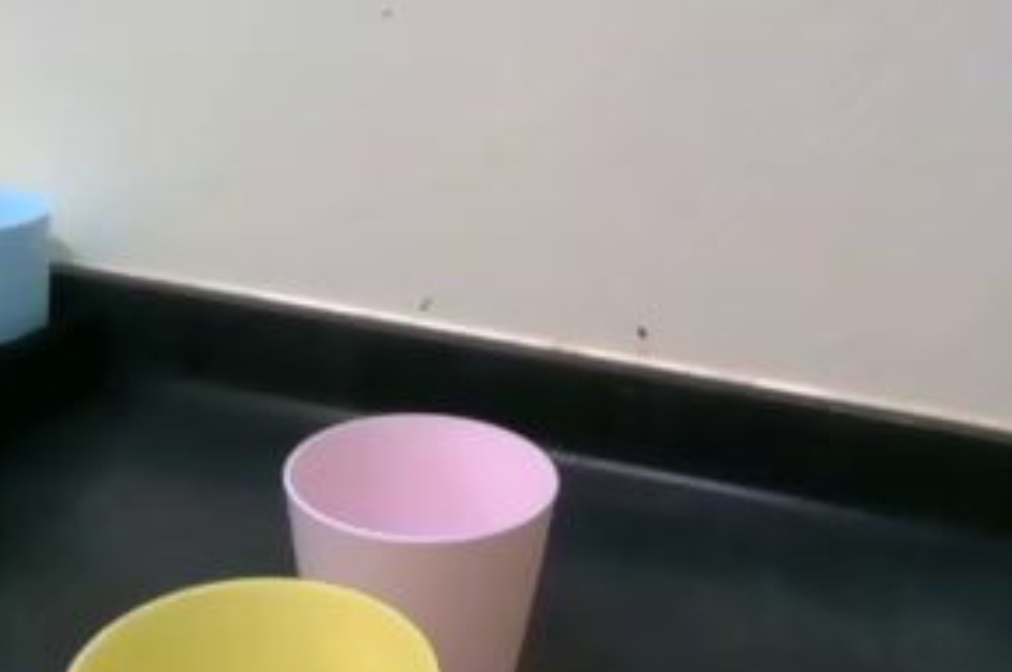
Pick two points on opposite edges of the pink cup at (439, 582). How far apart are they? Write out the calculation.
Physical span ≈ 6.6 cm
Edge pixels: (295, 549), (530, 604)
Span in pixels = sqrt((530 - 295)^2 + (604 - 549)^2) = 241 px
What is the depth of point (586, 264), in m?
0.50
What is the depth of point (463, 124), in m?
0.49
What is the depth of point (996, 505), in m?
0.48
